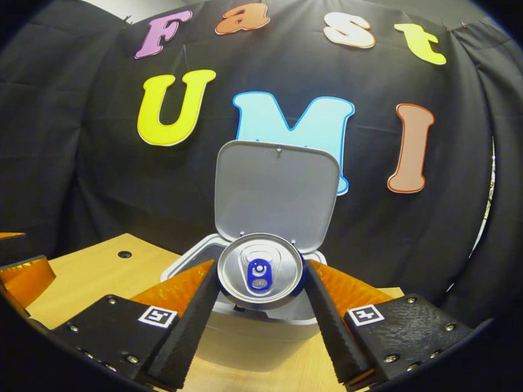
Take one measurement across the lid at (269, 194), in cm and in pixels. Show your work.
Physical size ≈ 19.0 cm
Edge pixels: (215, 185), (333, 205)
Size in pixels = √((333 - 215)² + (205 - 185)²) = 120 px
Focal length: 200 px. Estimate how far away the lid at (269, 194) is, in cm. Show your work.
Depth = focal length × physical size / size in pixels = 200 × 19.0 / 120 = 31.7 cm
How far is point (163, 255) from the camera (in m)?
0.650
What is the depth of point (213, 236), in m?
0.337
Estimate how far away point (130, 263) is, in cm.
53.4
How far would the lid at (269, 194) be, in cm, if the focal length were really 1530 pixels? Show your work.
Depth = focal length × physical size / size in pixels = 1530 × 19.0 / 120 = 242.2 cm
